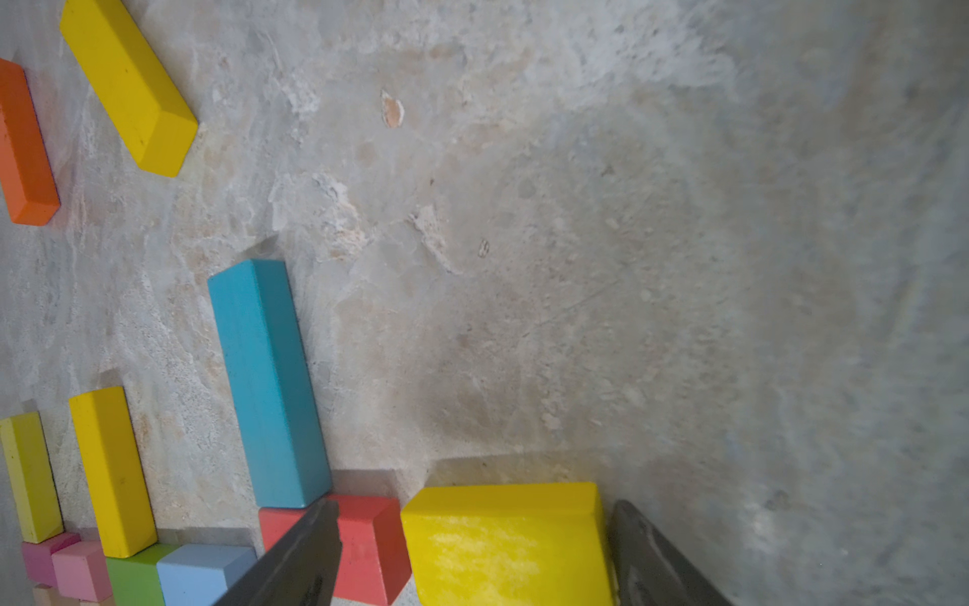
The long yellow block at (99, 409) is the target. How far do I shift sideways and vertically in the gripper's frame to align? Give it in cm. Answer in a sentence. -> The in-plane displacement from the gripper axis to the long yellow block at (99, 409) amounts to 21.2 cm left and 3.9 cm down.
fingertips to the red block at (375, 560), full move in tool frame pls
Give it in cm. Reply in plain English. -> 3.3 cm left, 3.1 cm down and 0.7 cm forward from the fingertips.
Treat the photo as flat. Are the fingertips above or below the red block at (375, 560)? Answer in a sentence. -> In the photo, the fingertips are above the red block at (375, 560).
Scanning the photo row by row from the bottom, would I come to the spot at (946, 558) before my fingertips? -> Yes.
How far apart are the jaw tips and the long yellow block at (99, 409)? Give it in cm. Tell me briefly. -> 23.3 cm.
